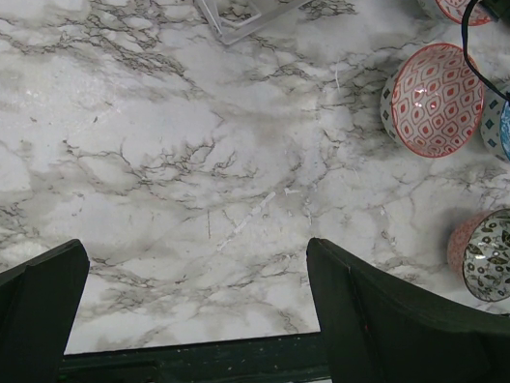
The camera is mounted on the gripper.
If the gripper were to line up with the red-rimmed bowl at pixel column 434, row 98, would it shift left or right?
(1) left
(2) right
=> (2) right
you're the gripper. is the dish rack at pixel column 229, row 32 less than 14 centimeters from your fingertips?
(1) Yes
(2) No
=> (2) No
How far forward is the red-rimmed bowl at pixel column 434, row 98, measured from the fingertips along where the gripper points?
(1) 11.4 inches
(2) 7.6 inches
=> (1) 11.4 inches
